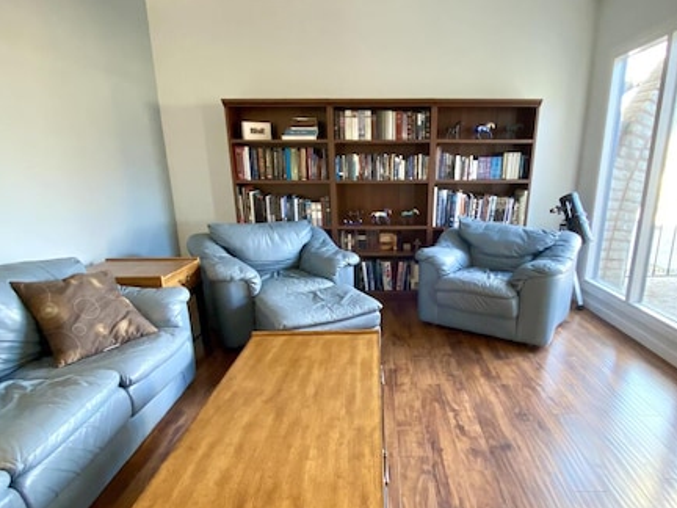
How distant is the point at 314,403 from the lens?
145cm

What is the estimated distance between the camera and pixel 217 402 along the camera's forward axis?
1493mm

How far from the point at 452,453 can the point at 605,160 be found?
3.00 meters

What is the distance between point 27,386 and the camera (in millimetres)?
1749

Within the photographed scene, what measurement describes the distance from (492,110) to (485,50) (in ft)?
1.59

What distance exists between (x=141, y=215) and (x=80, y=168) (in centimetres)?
70

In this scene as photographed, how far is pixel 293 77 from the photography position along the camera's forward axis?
3.93 metres

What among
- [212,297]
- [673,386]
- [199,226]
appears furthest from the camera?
[199,226]

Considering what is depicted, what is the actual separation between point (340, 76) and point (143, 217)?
6.71 feet

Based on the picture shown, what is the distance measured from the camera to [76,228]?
2917 millimetres

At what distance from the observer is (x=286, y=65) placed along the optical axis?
3.92m

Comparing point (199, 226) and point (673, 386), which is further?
point (199, 226)

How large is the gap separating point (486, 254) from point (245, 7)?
2881 millimetres

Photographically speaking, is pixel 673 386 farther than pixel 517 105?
No

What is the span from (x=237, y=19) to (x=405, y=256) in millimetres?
2461

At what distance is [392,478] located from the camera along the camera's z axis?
1.66m

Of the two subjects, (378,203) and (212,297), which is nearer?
(212,297)

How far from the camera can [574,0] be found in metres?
3.57

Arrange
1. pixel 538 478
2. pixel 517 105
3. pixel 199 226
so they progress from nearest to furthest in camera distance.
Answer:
1. pixel 538 478
2. pixel 517 105
3. pixel 199 226

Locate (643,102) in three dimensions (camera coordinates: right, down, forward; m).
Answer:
(2.36, -1.16, 3.13)

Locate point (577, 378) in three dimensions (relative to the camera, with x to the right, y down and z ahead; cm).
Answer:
(147, 76, 236)

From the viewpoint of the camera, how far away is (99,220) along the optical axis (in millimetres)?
3138

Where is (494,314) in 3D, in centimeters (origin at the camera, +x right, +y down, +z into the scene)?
(113, 44, 290)
